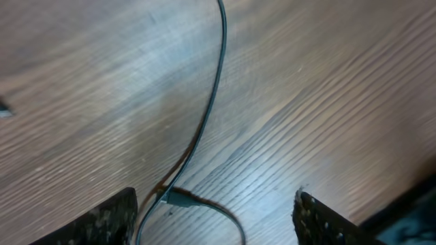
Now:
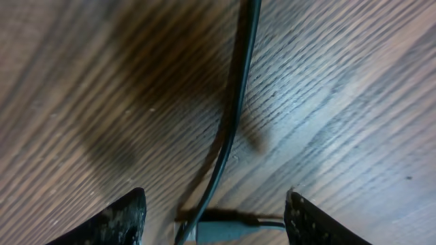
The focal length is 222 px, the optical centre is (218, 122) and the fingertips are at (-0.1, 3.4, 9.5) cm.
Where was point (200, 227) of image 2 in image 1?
[170, 196]
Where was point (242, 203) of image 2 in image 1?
[194, 188]
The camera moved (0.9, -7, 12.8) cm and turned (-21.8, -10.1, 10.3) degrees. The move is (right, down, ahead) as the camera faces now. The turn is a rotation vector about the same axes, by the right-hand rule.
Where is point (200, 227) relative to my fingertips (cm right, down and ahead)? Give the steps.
Match in image 1: (170, 196)
Lens distortion: small
Corrected for the turn = (170, 196) rotated by (21.8, 10.1, -10.3) degrees = (217, 112)
Shift in y = 112 − 227 = -115 px
Pixels from centre = 112 − 122 = -10 px
Depth = (focal length × move down − pixels from centre × move ahead) / shift = (222 × (-7) − (-10) × 12.8) / (-115) = (-1554 − (-128)) / (-115) = -1426 / (-115) = 12.4 cm
Right of the camera = (x − centre x) × depth / focal length = (200 − 218) × 12.4 / 222 = -1.0 cm
Down from the camera = (y − centre y) × depth / focal length = (227 − 122) × 12.4 / 222 = 5.9 cm
Offset = (right, down, depth) − fingertips = (-1.0, 5.9, 12.4) − (-0.1, 3.4, 9.5) = (-0.9, 2.5, 2.9) cm
Between the fingers? no
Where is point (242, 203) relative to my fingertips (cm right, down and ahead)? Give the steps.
Match in image 1: (194, 188)
Lens distortion: small
Corrected for the turn = (194, 188) rotated by (21.8, 10.1, -10.3) degrees = (238, 101)
Shift in y = 101 − 203 = -102 px
Pixels from centre = 101 − 122 = -21 px
Depth = (focal length × move down − pixels from centre × move ahead) / shift = (222 × (-7) − (-21) × 12.8) / (-102) = (-1554 − (-268.8)) / (-102) = -1285.2 / (-102) = 12.6 cm
Right of the camera = (x − centre x) × depth / focal length = (242 − 218) × 12.6 / 222 = 1.4 cm
Down from the camera = (y − centre y) × depth / focal length = (203 − 122) × 12.6 / 222 = 4.6 cm
Offset = (right, down, depth) − fingertips = (1.4, 4.6, 12.6) − (-0.1, 3.4, 9.5) = (1.5, 1.2, 3.1) cm
Between the fingers? no
